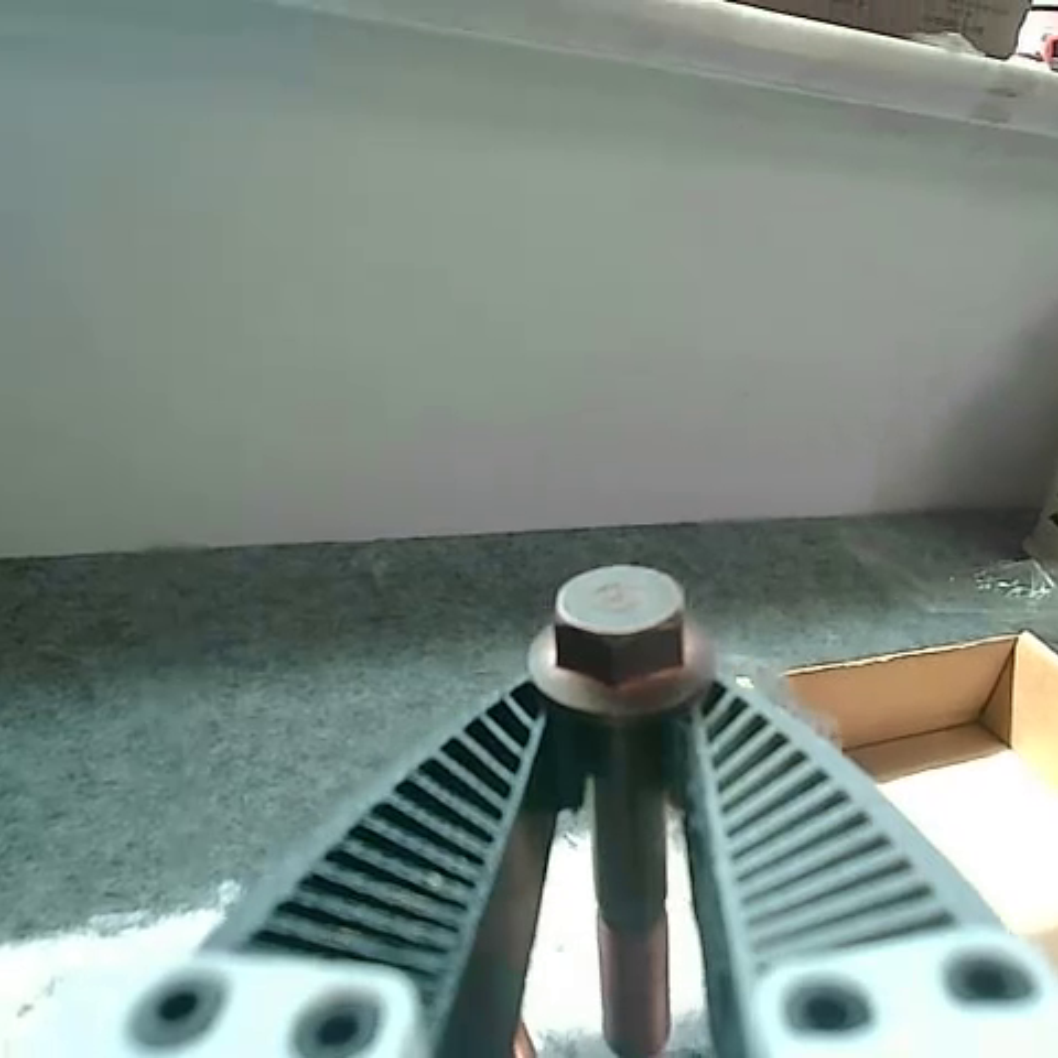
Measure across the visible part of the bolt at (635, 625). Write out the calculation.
Physical size: about 1.6 cm
Endpoints: (554, 625), (682, 625)
Apparent size = 682 - 554 = 128 px
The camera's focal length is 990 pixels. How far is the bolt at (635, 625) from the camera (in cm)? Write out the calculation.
Distance = focal length * physical size / apparent size = 990 * 1.6 / 128 = 12.4 cm
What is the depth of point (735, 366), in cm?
52.6
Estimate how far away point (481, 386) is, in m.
0.476
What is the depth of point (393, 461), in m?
0.479
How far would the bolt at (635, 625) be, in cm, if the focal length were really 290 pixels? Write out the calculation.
Distance = focal length * physical size / apparent size = 290 * 1.6 / 128 = 3.6 cm
